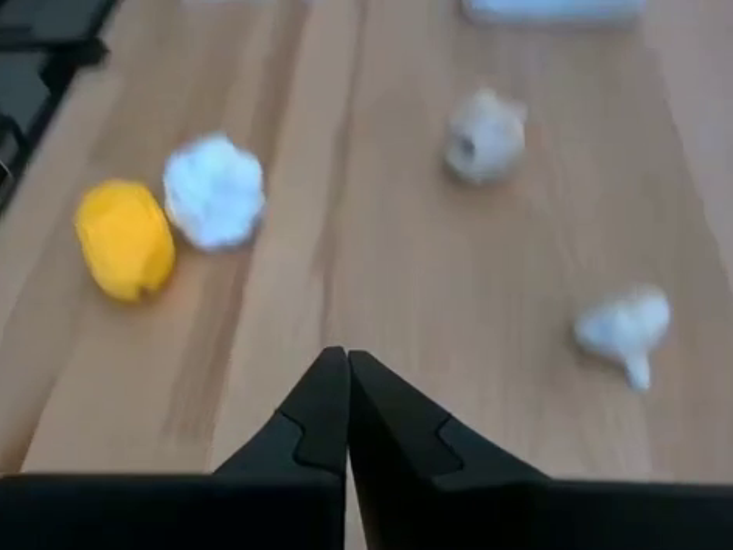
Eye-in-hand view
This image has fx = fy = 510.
Input: Please work out how wide the yellow lemon near [120, 219] is. A rough figure will do.
Output: 4 cm
Input: What distance is the yellow lemon near [120, 219] from the camera at? A rough figure will do.
Output: 26 cm
Input: Longest side of the yellow lemon near [120, 219] — how long? A rough figure will do.
Output: 6 cm
